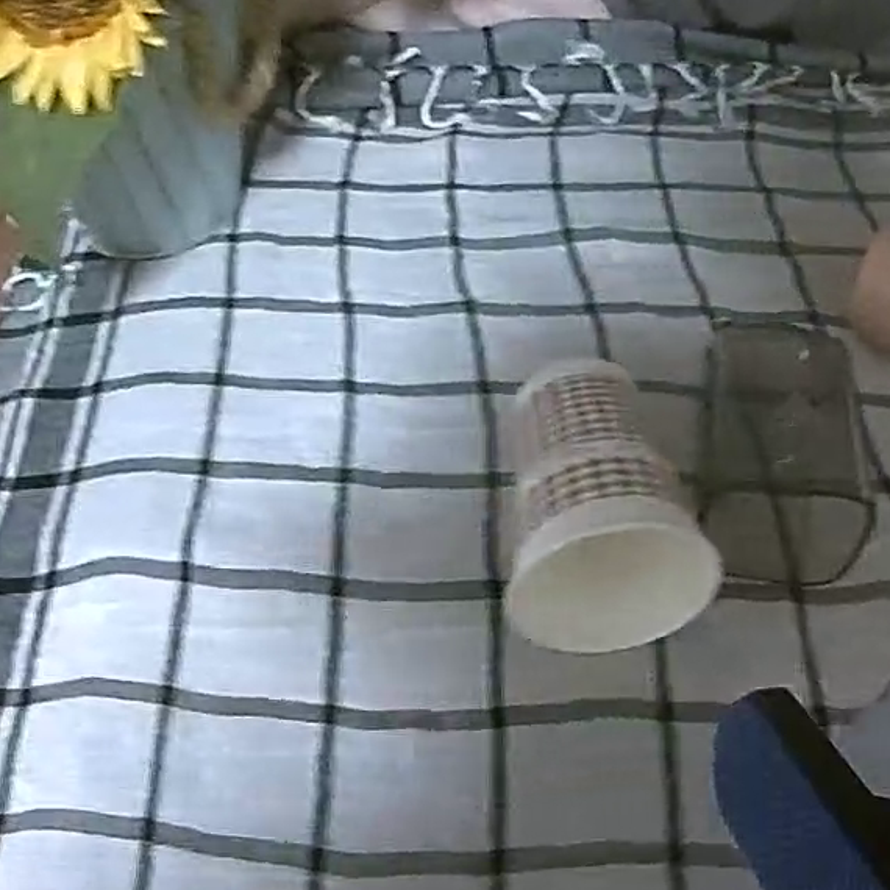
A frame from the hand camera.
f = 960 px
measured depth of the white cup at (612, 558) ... 298 mm
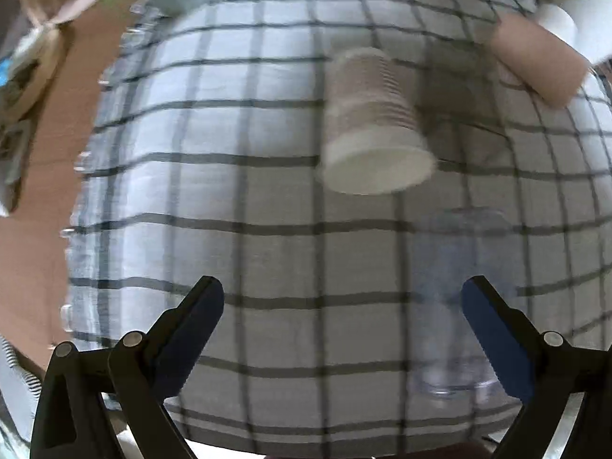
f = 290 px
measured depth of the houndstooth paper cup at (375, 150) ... 159 mm
